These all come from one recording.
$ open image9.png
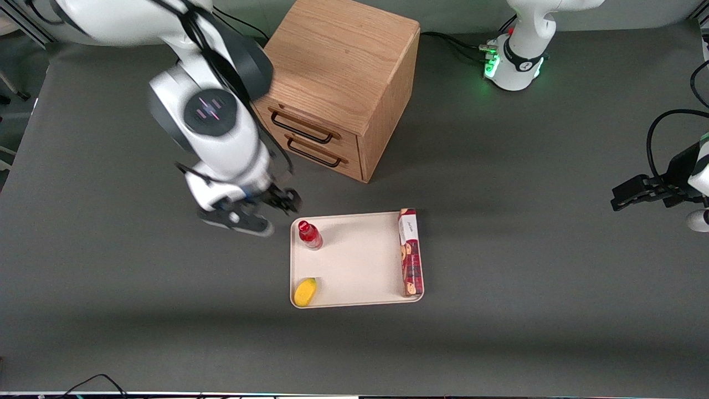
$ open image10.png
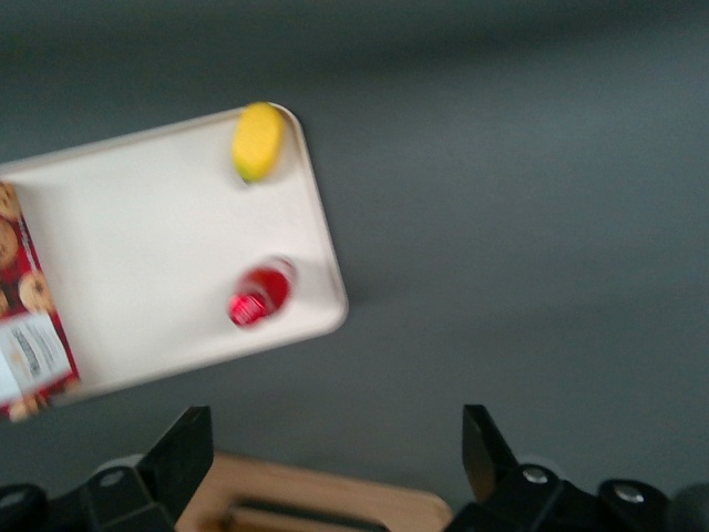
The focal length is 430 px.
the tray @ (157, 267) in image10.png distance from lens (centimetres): 49
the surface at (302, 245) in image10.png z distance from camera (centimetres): 50
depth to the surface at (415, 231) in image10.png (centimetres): 51
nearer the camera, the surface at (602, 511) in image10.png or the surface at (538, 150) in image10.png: surface at (602, 511) in image10.png
